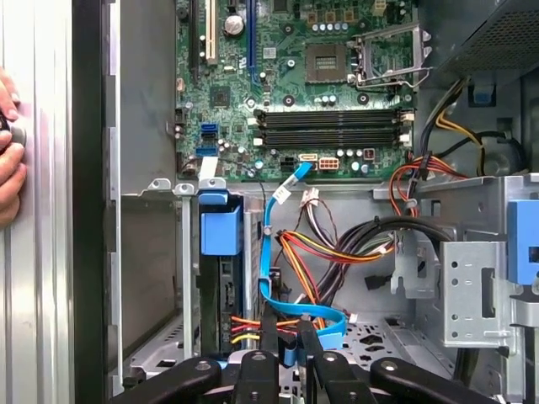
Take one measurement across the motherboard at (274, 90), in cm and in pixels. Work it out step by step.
Physical size ≈ 24.1 cm
Edge pixels: (177, 90), (413, 90)
Size in pixels = 413 − 177 = 236 px
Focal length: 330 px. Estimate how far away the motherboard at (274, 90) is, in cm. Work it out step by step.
Distance = focal length × physical size ÷ size in pixels = 330 × 24.1 ÷ 236 = 33.7 cm
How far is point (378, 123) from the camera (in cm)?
32.8
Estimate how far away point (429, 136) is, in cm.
32.2
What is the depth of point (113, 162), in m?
0.203
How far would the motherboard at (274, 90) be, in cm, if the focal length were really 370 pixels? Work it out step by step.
Distance = focal length × physical size ÷ size in pixels = 370 × 24.1 ÷ 236 = 37.8 cm
